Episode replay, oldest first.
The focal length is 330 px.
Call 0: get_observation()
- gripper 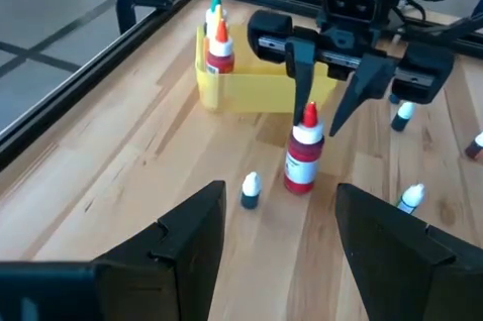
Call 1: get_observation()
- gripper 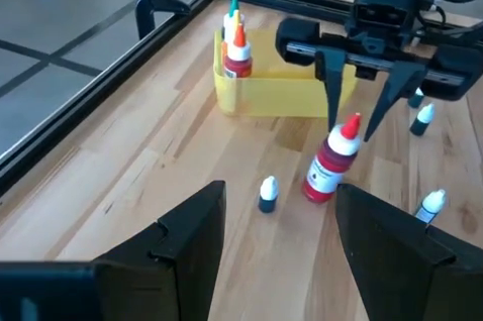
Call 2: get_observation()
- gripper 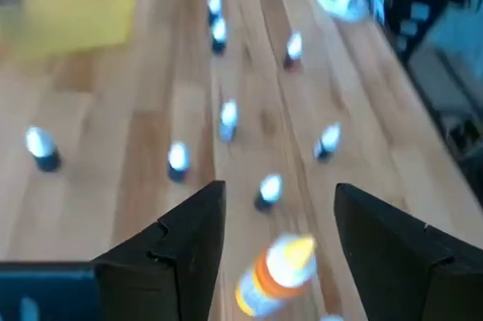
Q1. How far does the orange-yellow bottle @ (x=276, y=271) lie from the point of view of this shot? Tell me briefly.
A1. Roughly 19.6 centimetres.

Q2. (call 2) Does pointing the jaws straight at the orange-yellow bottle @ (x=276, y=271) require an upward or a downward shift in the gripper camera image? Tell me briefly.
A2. Down, toward the orange-yellow bottle @ (x=276, y=271).

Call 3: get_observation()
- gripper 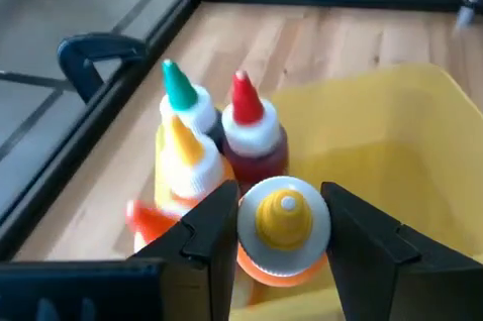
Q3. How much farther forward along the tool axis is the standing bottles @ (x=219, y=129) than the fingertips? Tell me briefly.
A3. 7.2 centimetres more.

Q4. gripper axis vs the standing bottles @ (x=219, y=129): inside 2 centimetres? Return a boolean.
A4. false

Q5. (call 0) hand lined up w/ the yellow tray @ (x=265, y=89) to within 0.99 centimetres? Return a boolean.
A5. false

